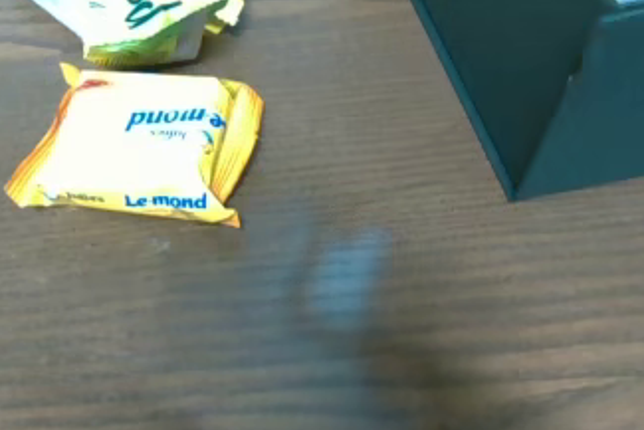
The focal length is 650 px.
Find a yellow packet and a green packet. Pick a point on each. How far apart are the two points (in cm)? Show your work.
Yellow packet: pixel (143, 151), depth ≈ 21.6 cm
Green packet: pixel (135, 8), depth ≈ 23.7 cm
Offset across the image ≈ 5.7 cm
Depth offset = 23.7 - 21.6 = 2.1 cm
Distance = sqrt(offset across the image^2 + depth offset^2) = sqrt(5.7^2 + 2.1^2) = 6.1 cm
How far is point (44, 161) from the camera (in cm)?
22.1
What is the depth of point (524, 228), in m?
0.224
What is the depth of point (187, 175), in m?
0.212
